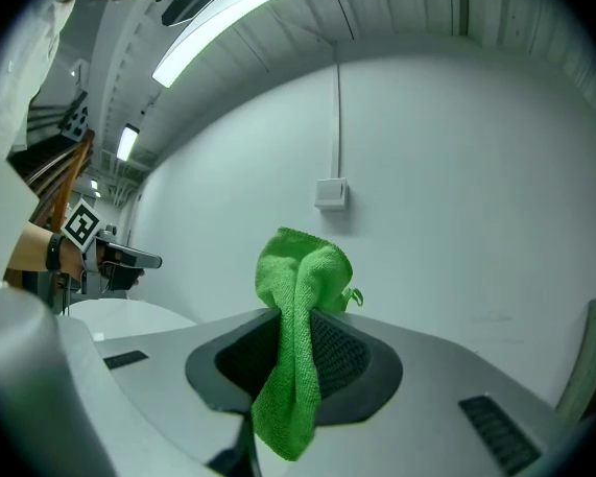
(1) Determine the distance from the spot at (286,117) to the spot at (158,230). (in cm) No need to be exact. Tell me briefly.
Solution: The spot at (158,230) lies at a distance from the spot at (286,117) of about 142cm.
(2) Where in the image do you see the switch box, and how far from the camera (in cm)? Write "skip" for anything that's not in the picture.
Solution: (330,192), 43cm
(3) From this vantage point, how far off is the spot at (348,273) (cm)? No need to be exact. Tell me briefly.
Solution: The spot at (348,273) is at a depth of 12cm.
